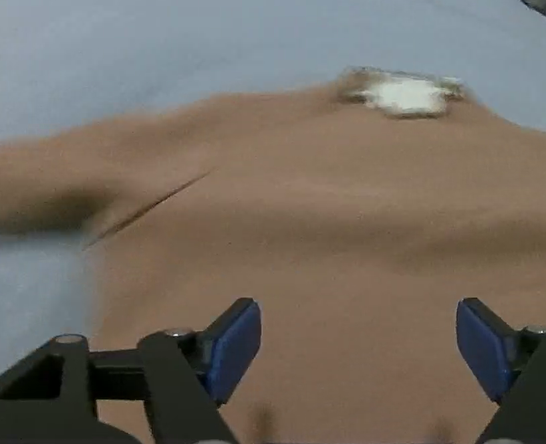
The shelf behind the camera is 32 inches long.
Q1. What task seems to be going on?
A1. The gripper seems to be handling or folding a brown garment.

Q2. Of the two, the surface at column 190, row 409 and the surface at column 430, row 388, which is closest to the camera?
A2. surface at column 190, row 409

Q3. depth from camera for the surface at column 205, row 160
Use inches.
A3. 11.2

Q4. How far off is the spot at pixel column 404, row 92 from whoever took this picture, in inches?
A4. 14.1

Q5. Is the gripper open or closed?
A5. It's open.

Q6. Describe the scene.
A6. A brown piece of fabric that looks like a garment lies on a pale blue-grey surface, with a white patch near its top edge. Two black gripper fingers with blue pads reach in from the bottom of the view. The image is somewhat blurry.

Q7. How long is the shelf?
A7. The shelf is 32 inches long.

